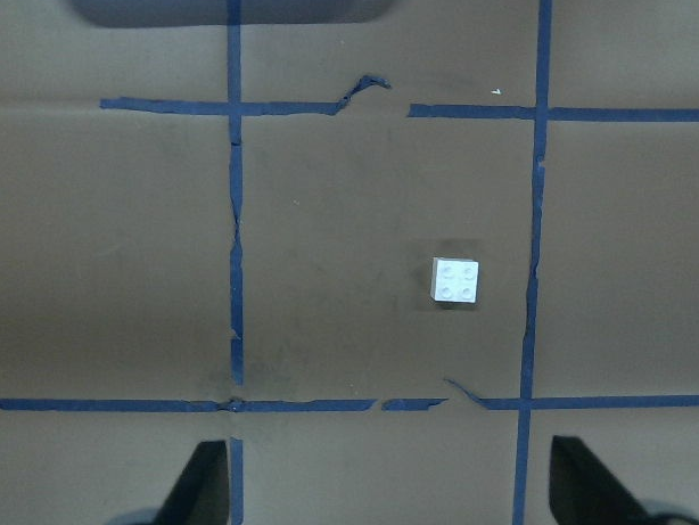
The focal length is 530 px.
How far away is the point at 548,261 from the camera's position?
1.403ft

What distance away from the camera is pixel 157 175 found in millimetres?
409

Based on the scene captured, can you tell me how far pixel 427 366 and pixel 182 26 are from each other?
32.5cm

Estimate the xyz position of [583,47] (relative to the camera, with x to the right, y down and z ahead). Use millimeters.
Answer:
(181, -167, 409)

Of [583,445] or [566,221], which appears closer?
[583,445]

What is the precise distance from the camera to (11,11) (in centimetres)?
39.1

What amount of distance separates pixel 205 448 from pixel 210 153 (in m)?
0.31

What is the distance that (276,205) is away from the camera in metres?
0.41

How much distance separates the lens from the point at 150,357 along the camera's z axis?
0.42 metres

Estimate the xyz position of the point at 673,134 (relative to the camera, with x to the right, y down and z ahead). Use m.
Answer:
(0.257, -0.101, 0.420)

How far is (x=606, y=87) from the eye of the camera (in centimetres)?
41.3

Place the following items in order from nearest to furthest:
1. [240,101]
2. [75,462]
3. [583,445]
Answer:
[583,445] < [240,101] < [75,462]

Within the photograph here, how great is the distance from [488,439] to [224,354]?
0.23m

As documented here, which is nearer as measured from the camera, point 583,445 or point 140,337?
point 583,445

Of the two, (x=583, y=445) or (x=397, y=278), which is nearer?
(x=583, y=445)

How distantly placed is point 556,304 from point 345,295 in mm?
172

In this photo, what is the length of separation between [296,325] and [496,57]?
0.26 meters

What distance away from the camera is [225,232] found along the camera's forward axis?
41.6cm

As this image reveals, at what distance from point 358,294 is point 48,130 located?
26.9 cm

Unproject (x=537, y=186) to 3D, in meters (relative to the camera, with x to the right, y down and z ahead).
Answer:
(0.149, -0.060, 0.420)

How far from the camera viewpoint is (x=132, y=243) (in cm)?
41.4

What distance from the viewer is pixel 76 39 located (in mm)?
395

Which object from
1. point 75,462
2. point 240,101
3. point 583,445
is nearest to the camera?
point 583,445
